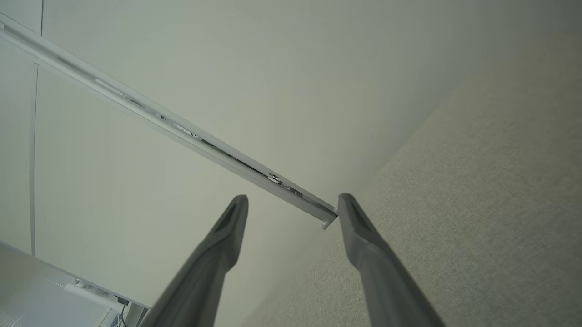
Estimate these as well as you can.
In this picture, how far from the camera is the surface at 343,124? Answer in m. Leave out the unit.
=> 0.624
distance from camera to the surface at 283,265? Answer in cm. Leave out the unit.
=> 88.5
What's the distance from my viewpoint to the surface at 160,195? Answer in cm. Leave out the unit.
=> 76.2
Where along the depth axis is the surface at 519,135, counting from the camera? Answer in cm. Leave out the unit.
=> 20.8
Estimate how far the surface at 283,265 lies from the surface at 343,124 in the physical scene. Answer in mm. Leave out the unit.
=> 584
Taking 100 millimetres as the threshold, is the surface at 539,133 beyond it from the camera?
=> yes
